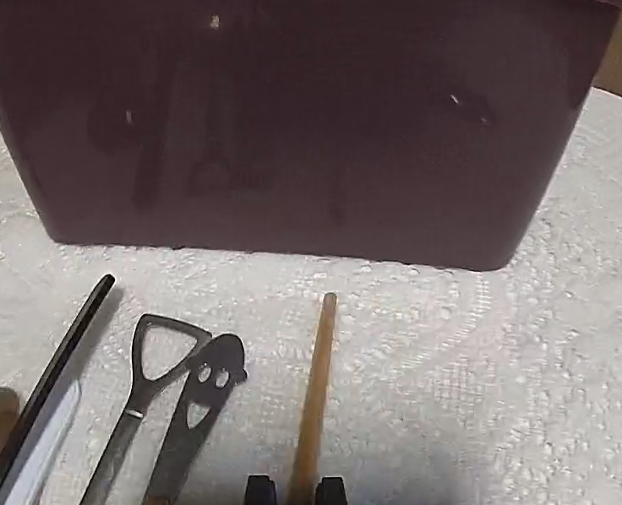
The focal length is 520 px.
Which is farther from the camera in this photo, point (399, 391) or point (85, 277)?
point (85, 277)

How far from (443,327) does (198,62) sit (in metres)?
0.104

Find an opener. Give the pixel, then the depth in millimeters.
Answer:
[197,418], 132 millimeters

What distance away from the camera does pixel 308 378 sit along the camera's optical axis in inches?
5.62

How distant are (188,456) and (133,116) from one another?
94 millimetres

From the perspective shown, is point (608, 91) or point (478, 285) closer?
point (478, 285)

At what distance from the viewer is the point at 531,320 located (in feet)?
0.526

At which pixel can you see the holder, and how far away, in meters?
(289, 105), 0.134 meters

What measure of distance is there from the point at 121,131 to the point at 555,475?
156 millimetres

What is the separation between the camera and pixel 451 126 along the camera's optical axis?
0.135 meters

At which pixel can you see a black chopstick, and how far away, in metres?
(44, 393), 0.130 metres

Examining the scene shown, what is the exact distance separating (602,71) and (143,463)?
0.348m

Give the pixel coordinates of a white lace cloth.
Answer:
(593, 375)

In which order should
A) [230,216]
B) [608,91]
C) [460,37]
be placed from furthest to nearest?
[608,91], [230,216], [460,37]

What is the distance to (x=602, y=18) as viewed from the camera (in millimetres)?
105

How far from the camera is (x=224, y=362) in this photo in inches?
5.69

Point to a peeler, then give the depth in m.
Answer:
(138,418), 0.131 m

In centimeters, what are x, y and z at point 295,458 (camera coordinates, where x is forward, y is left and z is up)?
(12.6, 0.4, -5.3)

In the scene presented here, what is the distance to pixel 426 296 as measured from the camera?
0.165 m

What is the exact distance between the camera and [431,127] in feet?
0.445

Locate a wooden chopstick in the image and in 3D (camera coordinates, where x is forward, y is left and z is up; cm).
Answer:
(312, 393), at (13.9, 0.0, -3.9)

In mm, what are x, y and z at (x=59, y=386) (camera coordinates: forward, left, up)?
(136, 74, -37)

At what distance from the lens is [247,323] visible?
0.156 m
